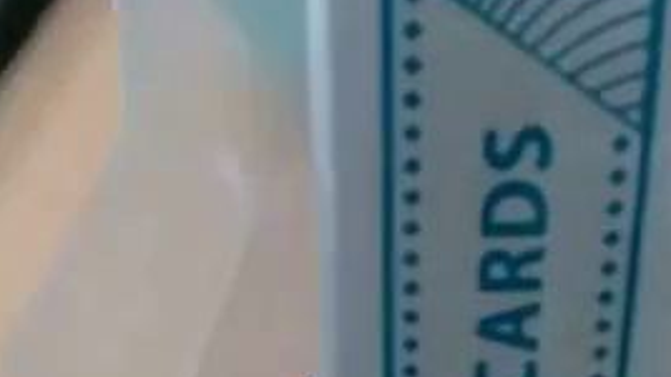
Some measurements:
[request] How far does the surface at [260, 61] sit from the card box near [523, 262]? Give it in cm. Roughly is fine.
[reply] 17 cm
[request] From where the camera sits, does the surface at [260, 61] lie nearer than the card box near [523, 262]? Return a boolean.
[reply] False
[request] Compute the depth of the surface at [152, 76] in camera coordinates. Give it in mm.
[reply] 255 mm
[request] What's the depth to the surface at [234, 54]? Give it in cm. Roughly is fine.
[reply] 22 cm
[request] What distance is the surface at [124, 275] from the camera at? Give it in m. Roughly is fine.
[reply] 0.21 m
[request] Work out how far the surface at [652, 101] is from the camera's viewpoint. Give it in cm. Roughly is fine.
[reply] 5 cm
